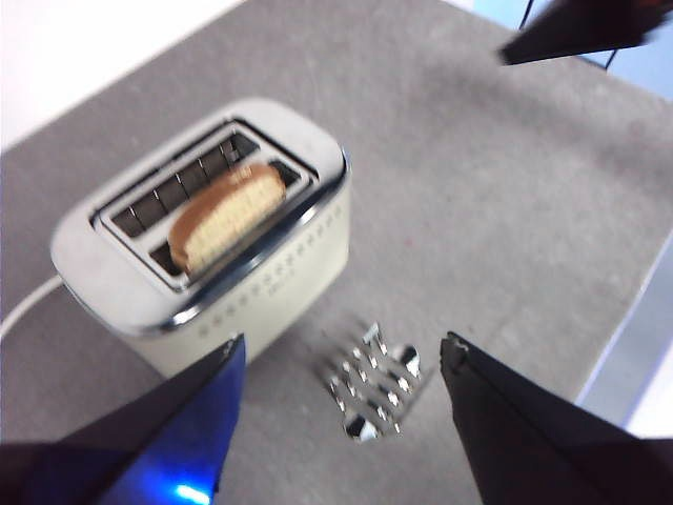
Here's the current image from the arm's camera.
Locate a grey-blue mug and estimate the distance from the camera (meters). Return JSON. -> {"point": null, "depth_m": null}
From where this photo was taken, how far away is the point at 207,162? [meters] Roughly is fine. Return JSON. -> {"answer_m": 0.46}
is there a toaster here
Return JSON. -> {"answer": true}
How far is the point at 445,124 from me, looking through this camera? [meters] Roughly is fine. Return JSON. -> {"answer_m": 0.71}
